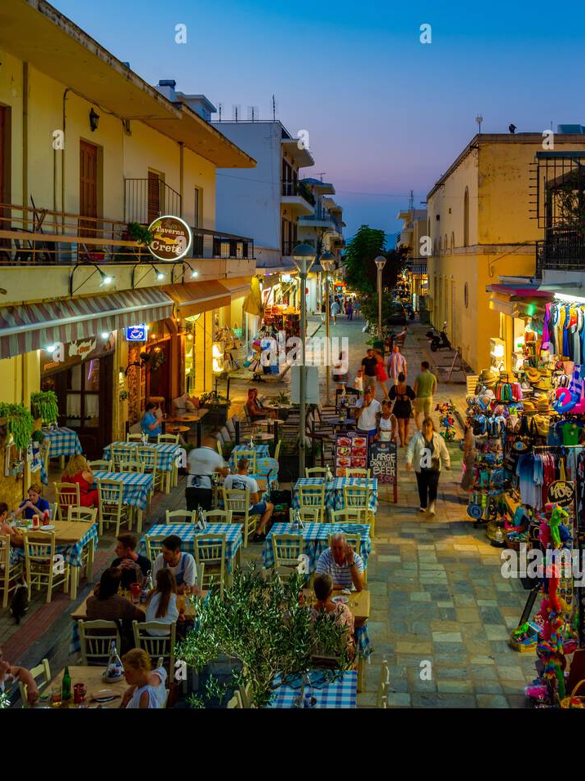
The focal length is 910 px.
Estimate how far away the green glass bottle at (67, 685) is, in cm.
721.9
